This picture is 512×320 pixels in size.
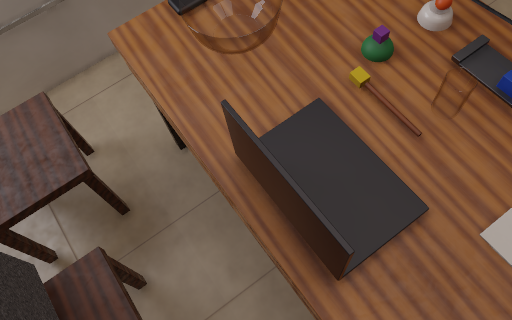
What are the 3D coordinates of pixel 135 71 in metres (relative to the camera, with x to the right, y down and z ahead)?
(-0.396, -0.291, 1.377)

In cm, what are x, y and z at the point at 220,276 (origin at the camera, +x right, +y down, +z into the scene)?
(-15.4, 50.6, 182.1)

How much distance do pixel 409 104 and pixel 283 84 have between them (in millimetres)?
378

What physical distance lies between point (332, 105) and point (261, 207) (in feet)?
1.25

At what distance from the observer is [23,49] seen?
6.854ft

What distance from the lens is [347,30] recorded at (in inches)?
54.02

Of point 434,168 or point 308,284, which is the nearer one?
point 308,284

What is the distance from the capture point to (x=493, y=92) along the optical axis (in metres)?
1.21

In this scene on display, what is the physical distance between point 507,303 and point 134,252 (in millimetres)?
1470

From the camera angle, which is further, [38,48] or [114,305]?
[38,48]

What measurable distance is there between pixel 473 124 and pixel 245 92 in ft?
2.18

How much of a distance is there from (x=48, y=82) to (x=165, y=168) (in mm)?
876

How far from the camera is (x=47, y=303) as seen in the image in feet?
4.21

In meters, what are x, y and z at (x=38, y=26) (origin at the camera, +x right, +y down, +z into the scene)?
(-1.063, -0.652, 2.049)

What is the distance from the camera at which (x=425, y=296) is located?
994mm

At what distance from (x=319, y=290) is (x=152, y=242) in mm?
1095

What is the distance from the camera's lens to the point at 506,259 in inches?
39.64

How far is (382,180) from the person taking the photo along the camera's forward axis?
3.651 ft

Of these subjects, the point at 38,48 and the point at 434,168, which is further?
the point at 38,48

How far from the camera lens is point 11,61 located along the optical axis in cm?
209.7

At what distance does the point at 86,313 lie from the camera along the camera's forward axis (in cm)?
134.1

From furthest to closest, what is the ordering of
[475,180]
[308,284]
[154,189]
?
[154,189] → [475,180] → [308,284]

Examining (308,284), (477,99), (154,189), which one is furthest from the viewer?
(154,189)
